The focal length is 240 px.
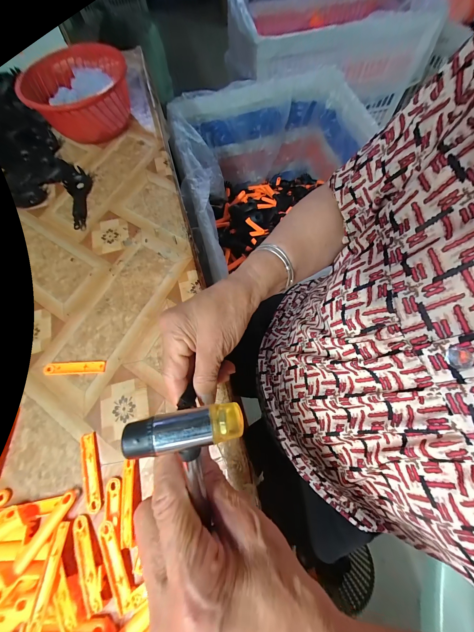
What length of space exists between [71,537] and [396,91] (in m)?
2.150

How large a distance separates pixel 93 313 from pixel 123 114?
38.3 cm

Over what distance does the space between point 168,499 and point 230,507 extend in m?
0.039

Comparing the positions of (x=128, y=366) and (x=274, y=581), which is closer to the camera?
(x=274, y=581)

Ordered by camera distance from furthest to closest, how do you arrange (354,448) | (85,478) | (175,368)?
(85,478), (354,448), (175,368)

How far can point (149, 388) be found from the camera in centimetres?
28.9

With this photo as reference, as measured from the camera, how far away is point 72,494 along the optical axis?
0.249 metres

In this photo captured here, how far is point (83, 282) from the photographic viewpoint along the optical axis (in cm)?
34.7

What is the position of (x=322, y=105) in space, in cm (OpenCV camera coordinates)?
(35.8, -88.6, 100.3)

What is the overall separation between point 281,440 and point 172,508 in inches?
9.81

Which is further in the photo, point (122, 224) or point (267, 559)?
point (122, 224)

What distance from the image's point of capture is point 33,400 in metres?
0.292

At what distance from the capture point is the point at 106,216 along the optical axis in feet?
1.265

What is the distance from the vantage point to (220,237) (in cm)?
77.0

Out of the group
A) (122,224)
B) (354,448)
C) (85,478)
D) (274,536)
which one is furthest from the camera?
(122,224)

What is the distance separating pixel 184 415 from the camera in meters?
0.125

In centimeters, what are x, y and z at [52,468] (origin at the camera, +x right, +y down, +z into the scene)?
(-20.5, 17.0, 26.5)

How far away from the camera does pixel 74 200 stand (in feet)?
1.286

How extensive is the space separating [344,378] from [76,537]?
0.309 meters

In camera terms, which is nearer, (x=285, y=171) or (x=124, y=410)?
(x=124, y=410)

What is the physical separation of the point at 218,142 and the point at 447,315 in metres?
1.192

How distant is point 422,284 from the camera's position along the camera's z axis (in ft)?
0.525

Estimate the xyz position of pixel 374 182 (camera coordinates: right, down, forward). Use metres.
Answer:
(0.134, -0.131, 0.233)
